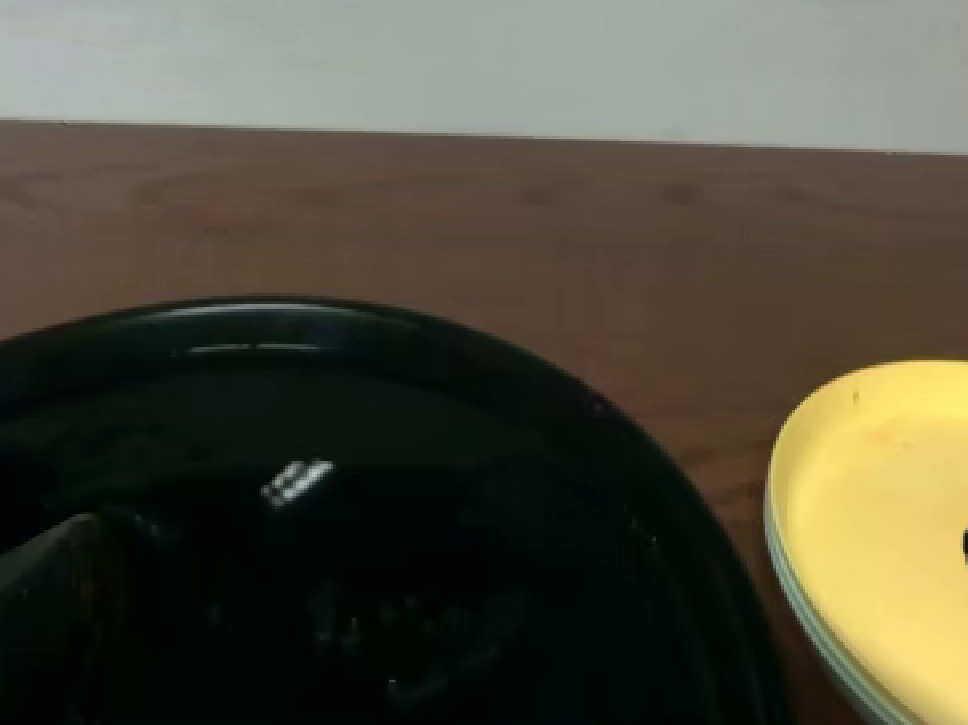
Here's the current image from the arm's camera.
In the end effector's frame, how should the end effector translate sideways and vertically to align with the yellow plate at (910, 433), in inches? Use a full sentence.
The gripper should go 6.0 inches to the right and 5.4 inches down.

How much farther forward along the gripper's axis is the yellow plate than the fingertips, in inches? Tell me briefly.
8.4 inches more.

